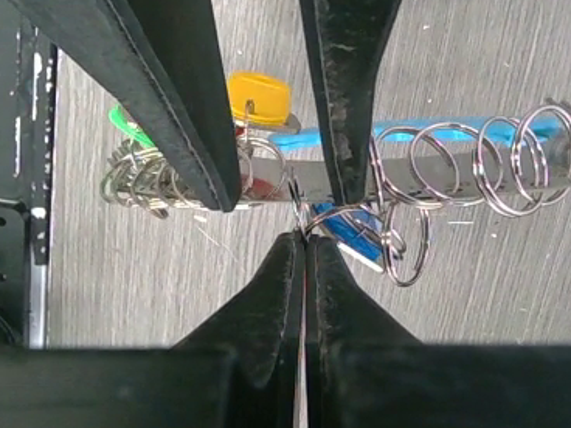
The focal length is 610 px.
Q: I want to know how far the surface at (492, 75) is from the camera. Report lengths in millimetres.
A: roughly 364 mm
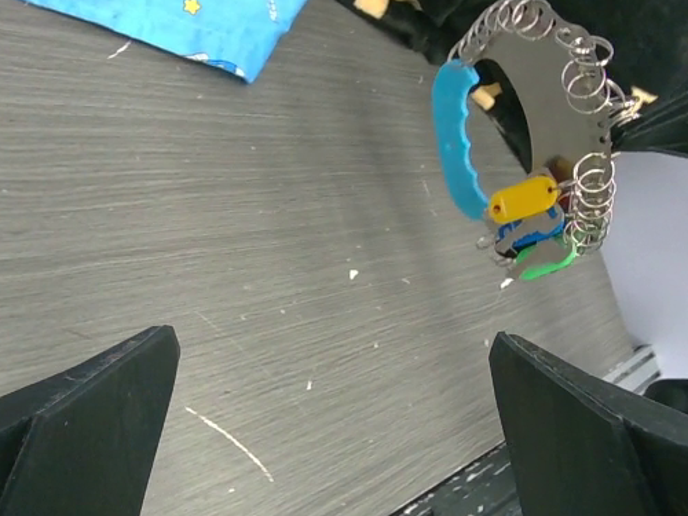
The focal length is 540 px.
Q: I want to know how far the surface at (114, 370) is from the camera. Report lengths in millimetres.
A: roughly 107 mm
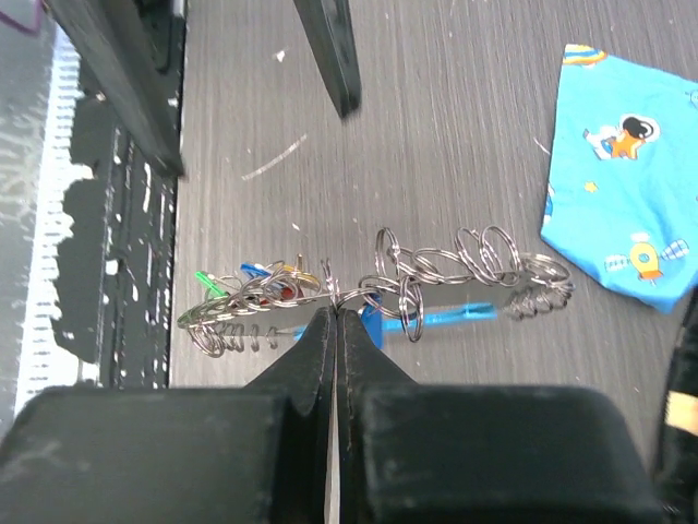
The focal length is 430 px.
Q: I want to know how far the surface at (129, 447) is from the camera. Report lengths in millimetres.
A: roughly 32 mm
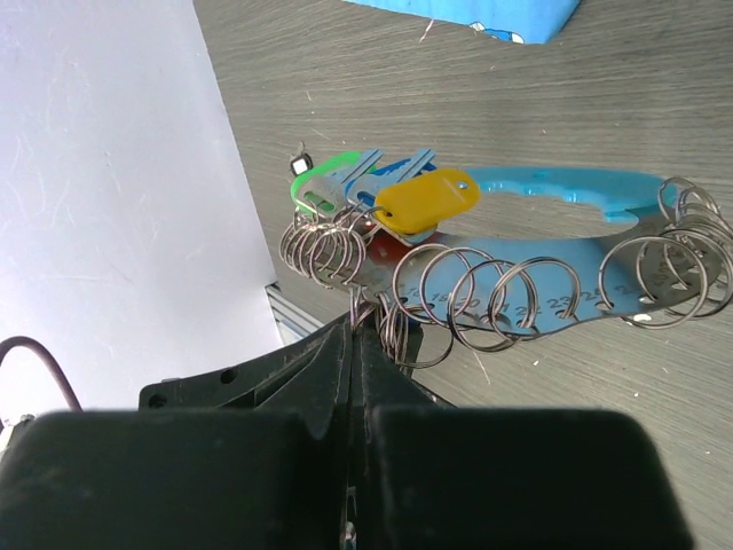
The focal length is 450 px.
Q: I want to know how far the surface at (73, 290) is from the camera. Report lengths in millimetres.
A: roughly 662 mm
